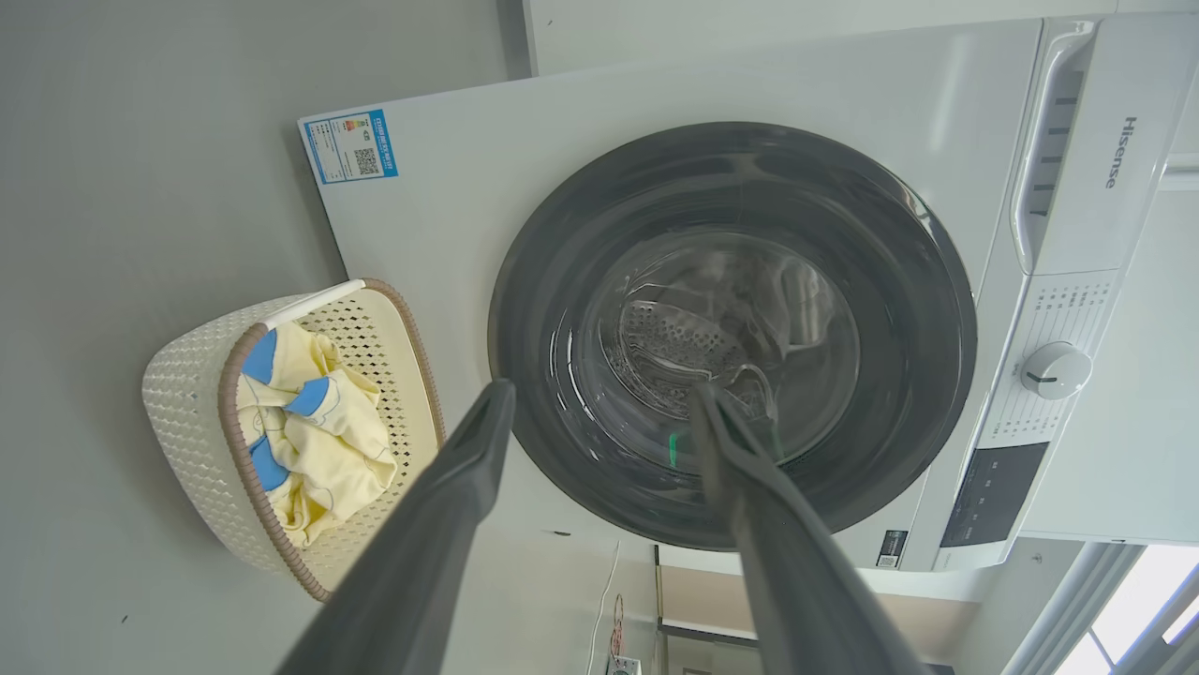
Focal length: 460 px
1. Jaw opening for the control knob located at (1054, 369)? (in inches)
2.3 inches
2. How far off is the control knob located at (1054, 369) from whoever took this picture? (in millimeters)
440 millimeters
